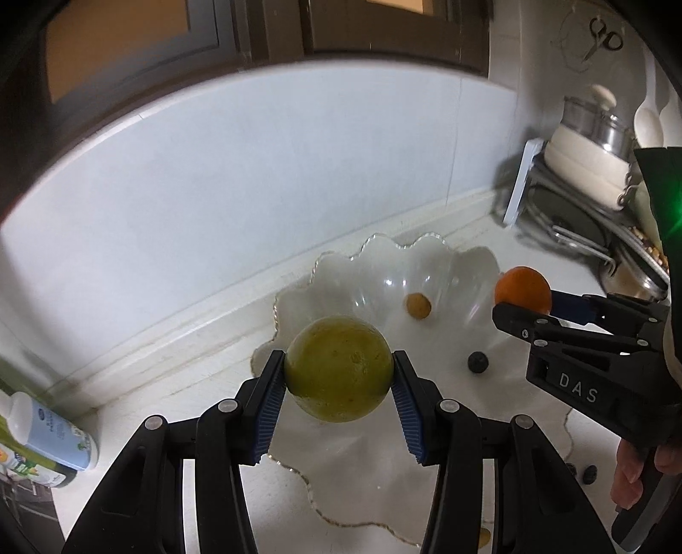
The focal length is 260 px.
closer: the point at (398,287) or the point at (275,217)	The point at (275,217).
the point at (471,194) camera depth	37.4 centimeters.
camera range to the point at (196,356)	26.2 centimeters.
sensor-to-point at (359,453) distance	18.4 centimeters.
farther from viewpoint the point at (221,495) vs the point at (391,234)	The point at (391,234).
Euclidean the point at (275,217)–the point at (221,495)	22.6 centimeters.
